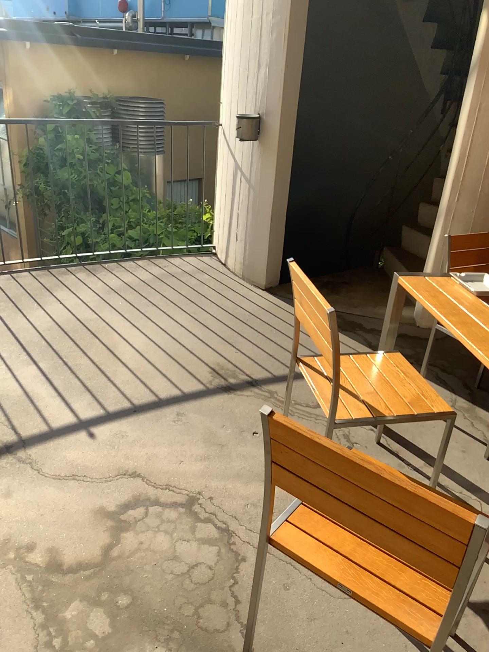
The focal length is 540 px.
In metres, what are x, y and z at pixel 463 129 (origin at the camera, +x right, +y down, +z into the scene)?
(1.22, -1.09, 3.05)

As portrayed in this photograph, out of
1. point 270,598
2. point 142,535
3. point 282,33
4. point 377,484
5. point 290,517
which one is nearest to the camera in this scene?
point 377,484

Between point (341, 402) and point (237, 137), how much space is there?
259 cm

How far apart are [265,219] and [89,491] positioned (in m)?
2.30

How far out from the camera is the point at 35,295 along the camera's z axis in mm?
3576

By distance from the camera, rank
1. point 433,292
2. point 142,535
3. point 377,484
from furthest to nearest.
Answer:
1. point 433,292
2. point 142,535
3. point 377,484

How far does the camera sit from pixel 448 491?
2.04 meters

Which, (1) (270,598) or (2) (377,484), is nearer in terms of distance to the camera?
(2) (377,484)

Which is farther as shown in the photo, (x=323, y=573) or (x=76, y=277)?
(x=76, y=277)

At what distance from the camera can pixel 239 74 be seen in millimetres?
3682

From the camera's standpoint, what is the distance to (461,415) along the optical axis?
2.70 meters

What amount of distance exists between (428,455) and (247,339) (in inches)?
49.3

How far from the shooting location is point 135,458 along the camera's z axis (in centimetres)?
220

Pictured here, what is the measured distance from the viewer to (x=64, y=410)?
245 cm

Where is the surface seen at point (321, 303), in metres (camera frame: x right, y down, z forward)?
(0.27, -0.08, 1.98)

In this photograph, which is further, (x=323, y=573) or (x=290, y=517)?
(x=290, y=517)

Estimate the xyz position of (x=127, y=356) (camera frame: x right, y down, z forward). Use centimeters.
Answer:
(-64, 17, 293)

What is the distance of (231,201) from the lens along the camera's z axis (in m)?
4.12

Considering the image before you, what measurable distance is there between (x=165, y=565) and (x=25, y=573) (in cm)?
43

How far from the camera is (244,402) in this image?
2.63 m

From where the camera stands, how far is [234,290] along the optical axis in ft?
12.6

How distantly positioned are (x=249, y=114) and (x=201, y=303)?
4.29 feet

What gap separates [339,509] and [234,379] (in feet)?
5.66
